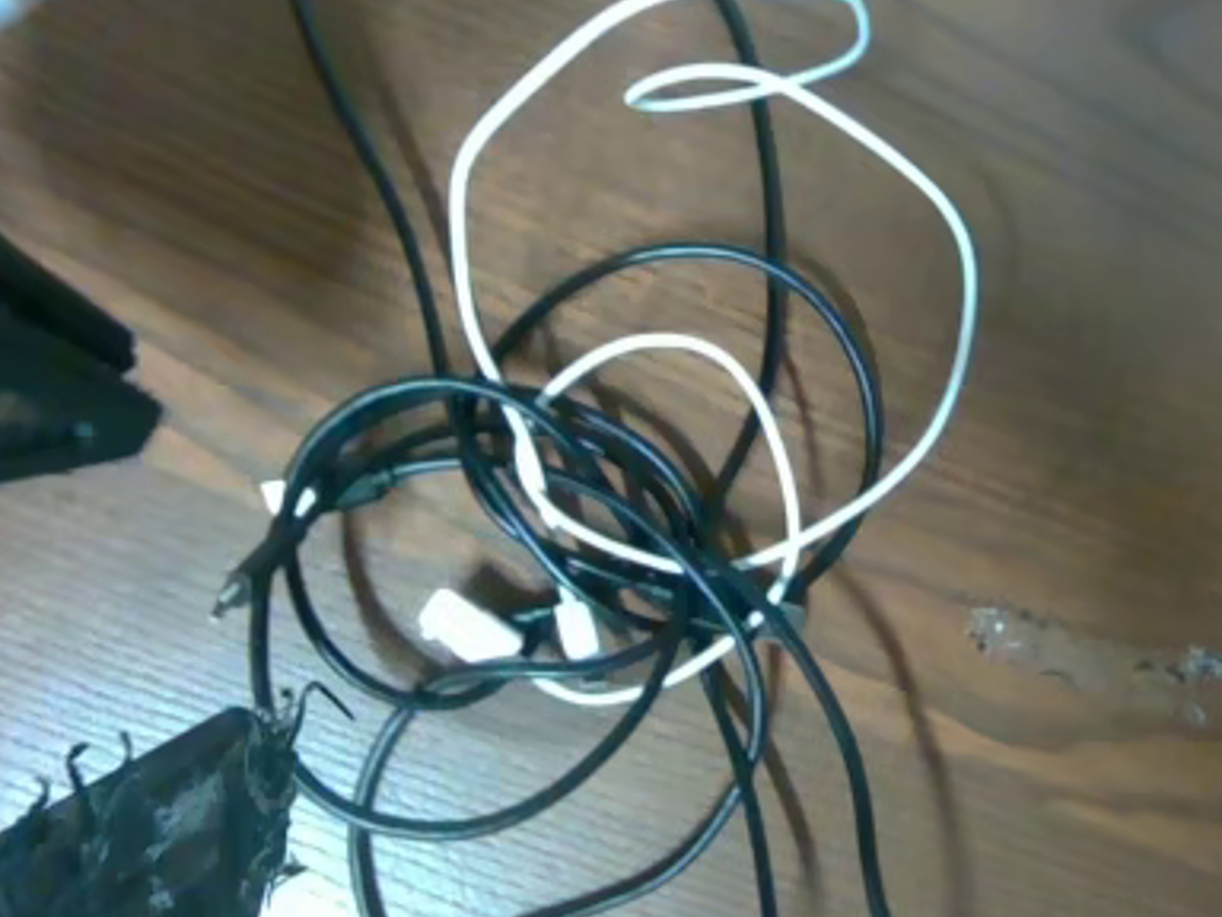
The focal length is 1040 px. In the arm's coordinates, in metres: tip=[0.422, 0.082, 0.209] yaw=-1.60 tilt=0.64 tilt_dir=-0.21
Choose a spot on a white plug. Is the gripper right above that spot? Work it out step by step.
White plug: pixel (453, 622)
Where the gripper would land: (650, 710)
Error right in the picture ≈ -0.057 m
Error up in the picture ≈ 0.024 m
Picture right, in the arm's axes = (cos(yaw), sin(yaw)) = (cos(-1.60), sin(-1.60)) = (-0.029, -1.000)
Picture up, in the arm's axes = (-sin(yaw), cos(yaw)) = (1.000, -0.029)
Move = error right × picture right + error up × picture up = -0.057 × (-0.029, -1.000) + 0.024 × (1.000, -0.029) = (0.026, 0.056) m
New position = tip + move = (0.422, 0.082) + (0.026, 0.056) = (0.448, 0.138) m
Length of the move = √(0.026² + 0.056²) = 0.062 m
Lined up (within 0.02 m)? 0.062 ≥ 0.02, so no
